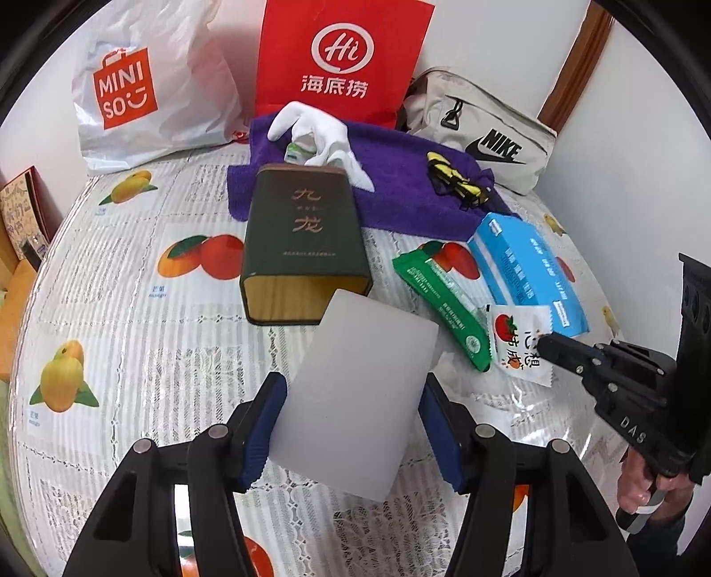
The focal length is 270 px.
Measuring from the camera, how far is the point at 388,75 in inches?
11.34

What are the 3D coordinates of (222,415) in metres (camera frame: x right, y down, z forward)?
(-0.082, 0.068, 0.151)

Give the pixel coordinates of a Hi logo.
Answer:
(340,57)

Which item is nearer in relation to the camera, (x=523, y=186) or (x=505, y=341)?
(x=505, y=341)

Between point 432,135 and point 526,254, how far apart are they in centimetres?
29.3

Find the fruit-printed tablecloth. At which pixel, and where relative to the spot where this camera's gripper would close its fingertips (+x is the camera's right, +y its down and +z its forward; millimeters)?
(133, 319), offset (-171, -26, 35)

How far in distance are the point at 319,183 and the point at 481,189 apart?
0.797 ft

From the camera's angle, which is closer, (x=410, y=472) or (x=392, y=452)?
(x=392, y=452)

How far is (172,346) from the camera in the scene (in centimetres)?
16.6

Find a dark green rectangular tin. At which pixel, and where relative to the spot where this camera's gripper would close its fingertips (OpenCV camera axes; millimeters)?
[302,239], offset (-29, -77, 30)

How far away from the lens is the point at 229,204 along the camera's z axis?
0.746 ft

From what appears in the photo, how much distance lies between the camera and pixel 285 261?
0.491 feet

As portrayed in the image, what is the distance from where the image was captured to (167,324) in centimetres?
17.3

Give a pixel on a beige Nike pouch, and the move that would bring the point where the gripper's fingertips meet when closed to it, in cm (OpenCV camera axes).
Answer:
[484, 133], offset (23.4, -34.3, 23.6)

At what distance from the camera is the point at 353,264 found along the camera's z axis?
0.160m

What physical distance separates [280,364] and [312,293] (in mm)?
56

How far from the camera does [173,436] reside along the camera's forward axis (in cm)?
13.4

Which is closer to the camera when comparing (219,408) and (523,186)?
(219,408)

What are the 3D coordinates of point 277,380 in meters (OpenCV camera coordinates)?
(-0.029, 0.028, 0.102)

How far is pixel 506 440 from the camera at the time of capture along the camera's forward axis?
0.067 meters

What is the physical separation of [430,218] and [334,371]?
0.223 m

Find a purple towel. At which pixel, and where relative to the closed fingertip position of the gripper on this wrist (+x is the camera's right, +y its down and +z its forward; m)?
(400,186), offset (0.065, -0.194, 0.196)

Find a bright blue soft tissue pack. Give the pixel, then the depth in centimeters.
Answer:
[528, 270], 22.1 centimeters
